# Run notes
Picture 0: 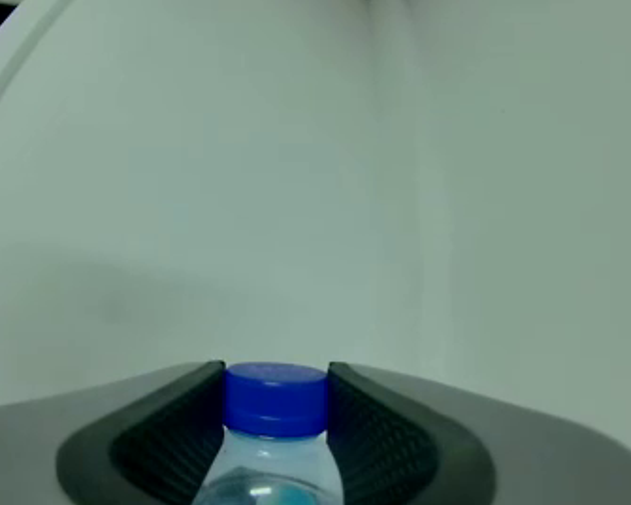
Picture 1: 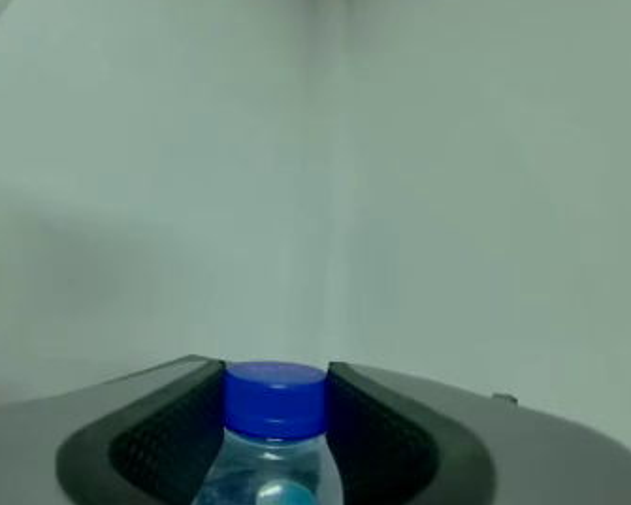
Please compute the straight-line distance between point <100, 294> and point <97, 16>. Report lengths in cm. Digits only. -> 65.1
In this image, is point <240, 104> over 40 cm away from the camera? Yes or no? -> yes
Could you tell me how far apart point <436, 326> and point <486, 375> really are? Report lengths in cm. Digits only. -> 14.8
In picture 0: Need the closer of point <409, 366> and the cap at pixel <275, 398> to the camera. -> cap at pixel <275, 398>
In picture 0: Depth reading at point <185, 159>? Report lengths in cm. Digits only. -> 49.7
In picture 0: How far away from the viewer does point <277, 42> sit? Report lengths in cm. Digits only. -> 67.1
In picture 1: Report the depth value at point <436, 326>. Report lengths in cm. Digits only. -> 61.5
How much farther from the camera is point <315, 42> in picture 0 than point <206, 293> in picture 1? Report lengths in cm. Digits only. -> 10.9
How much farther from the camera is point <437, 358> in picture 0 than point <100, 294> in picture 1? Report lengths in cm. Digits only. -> 8.1
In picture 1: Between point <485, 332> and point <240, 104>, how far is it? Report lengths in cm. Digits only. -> 83.3
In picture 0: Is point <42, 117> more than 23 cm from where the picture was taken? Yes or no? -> yes
